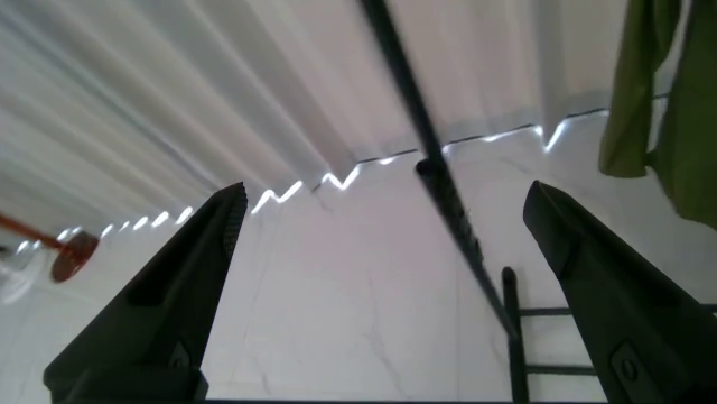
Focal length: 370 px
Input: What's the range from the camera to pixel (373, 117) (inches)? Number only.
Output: 52.6
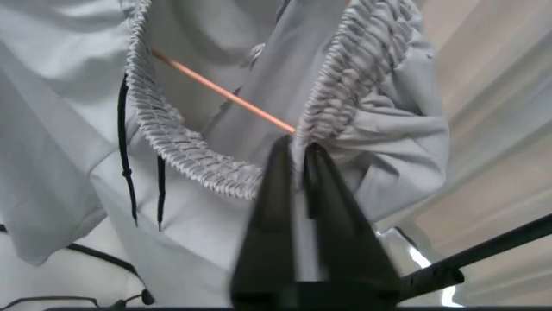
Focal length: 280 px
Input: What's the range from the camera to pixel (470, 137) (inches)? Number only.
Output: 37.8
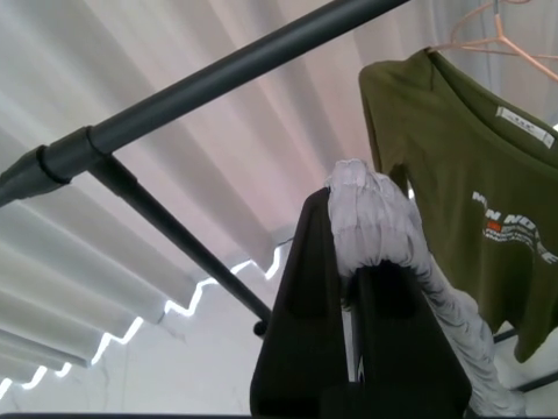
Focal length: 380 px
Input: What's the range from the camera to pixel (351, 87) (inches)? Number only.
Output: 44.1
